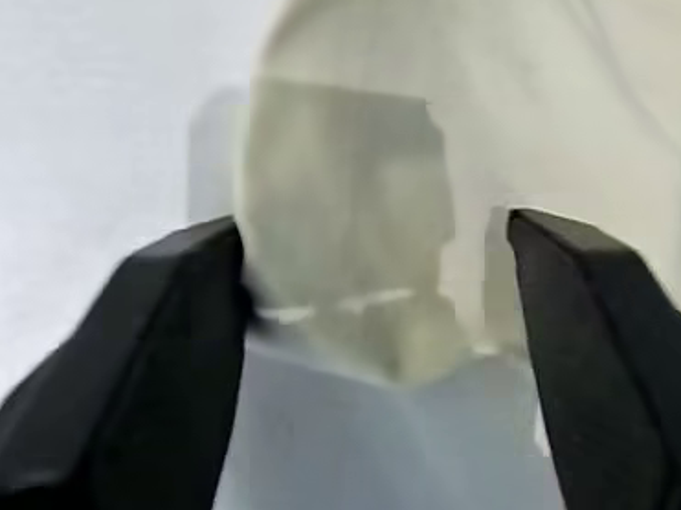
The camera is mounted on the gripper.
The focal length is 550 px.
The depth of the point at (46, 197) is 3.9 in.
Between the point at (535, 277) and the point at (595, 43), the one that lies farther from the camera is the point at (595, 43).
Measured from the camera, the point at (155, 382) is 2.6 in away.
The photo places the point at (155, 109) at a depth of 4.0 in.
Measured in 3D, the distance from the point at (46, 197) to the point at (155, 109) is 0.9 in.
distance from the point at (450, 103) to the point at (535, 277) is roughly 1.7 in
